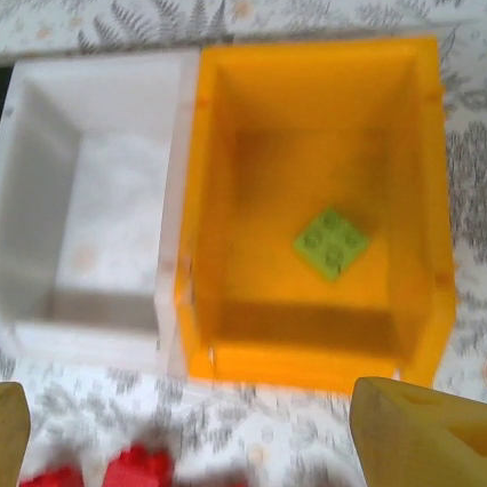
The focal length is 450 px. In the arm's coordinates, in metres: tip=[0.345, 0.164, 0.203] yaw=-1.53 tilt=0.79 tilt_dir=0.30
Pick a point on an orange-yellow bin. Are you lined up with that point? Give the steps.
Orange-yellow bin: pixel (306, 128)
Going straight down, the gripper lands at: (262, 386)
Gap right in the picture ~ 0.039 m
Gap up in the picture ~ 0.164 m
Picture right, in the arm's axes = (cos(yaw), sin(yaw)) = (cos(-1.53), sin(-1.53)) = (0.041, -0.999)
Picture up, in the arm's axes = (-sin(yaw), cos(yaw)) = (0.999, 0.041)
Move = gap right * picture right + gap up * picture up = 0.039 * (0.041, -0.999) + 0.164 * (0.999, 0.041) = (0.165, -0.032) m
New position = tip + move = (0.345, 0.164) + (0.165, -0.032) = (0.510, 0.132) m
Distance to move = sqrt(0.165**2 + (-0.032)**2) = 0.168 m
Lined up (within 0.02 m)? 0.168 >= 0.02, so no
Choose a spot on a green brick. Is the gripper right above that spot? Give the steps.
Green brick: pixel (329, 242)
Going straight down, the gripper lands at: (262, 386)
Gap right in the picture ~ 0.043 m
Gap up in the picture ~ 0.077 m
Picture right, in the arm's axes = (cos(yaw), sin(yaw)) = (cos(-1.53), sin(-1.53)) = (0.041, -0.999)
Picture up, in the arm's axes = (-sin(yaw), cos(yaw)) = (0.999, 0.041)
Move = gap right * picture right + gap up * picture up = 0.043 * (0.041, -0.999) + 0.077 * (0.999, 0.041) = (0.079, -0.040) m
New position = tip + move = (0.345, 0.164) + (0.079, -0.040) = (0.424, 0.124) m
Distance to move = sqrt(0.079**2 + (-0.040)**2) = 0.089 m
Lined up (within 0.02 m)? 0.089 >= 0.02, so no
